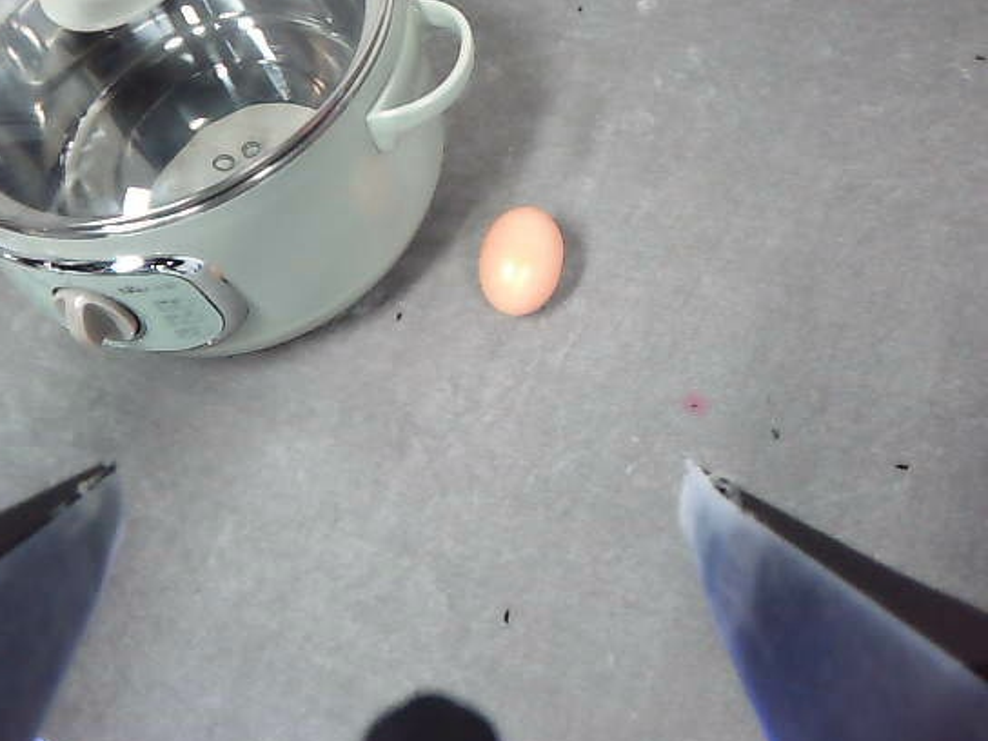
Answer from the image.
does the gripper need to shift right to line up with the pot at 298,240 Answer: nope
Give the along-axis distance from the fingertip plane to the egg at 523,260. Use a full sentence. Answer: The forward distance from the fingertips along the approach axis to the egg at 523,260 is 10.8in.
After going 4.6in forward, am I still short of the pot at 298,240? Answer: yep
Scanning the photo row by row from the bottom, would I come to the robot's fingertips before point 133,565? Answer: Nope.
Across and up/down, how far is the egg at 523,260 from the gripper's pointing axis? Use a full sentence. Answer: To line the gripper up with the egg at 523,260 in its own frame, it should move 2.0in right and 1.7in down.
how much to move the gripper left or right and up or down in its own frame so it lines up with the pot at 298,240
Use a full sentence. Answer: To line the gripper up with the pot at 298,240 in its own frame, it should move 2.1in left and 0.9in down.
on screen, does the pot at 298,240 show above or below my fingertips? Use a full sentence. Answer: In the image, the pot at 298,240 is above the fingertips.
